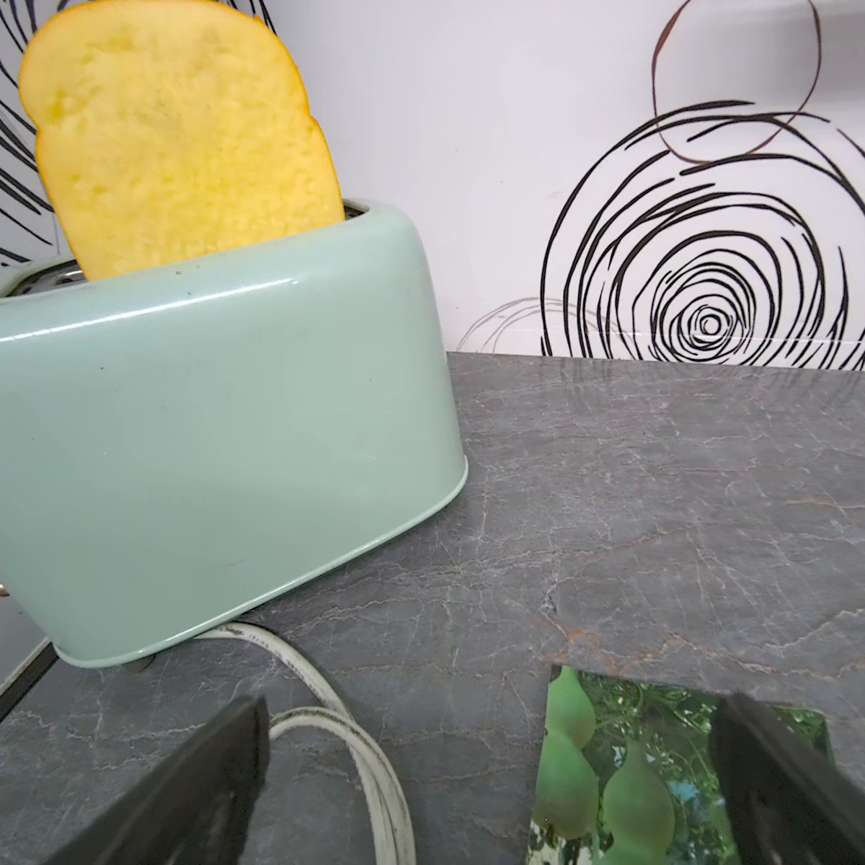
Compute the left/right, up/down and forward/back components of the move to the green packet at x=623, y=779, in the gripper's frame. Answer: right: 54mm, down: 111mm, forward: 51mm
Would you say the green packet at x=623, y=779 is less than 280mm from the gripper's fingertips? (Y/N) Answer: Y
